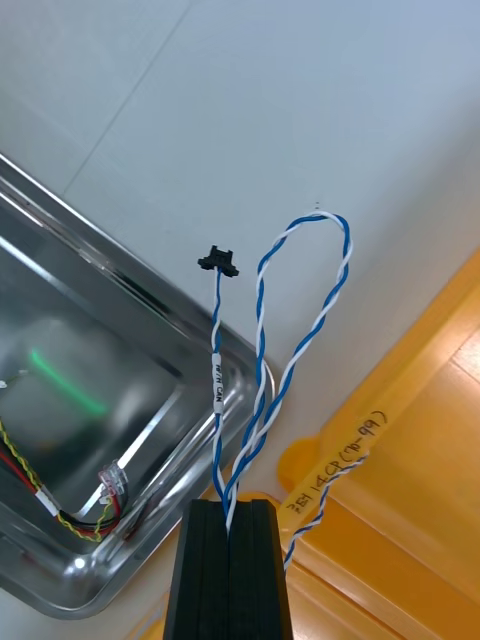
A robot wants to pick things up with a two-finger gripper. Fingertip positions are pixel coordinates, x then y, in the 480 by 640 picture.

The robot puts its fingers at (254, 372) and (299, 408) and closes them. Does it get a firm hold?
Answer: Yes

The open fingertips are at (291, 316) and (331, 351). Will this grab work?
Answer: No

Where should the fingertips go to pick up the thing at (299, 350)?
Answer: [[244, 420], [317, 353]]

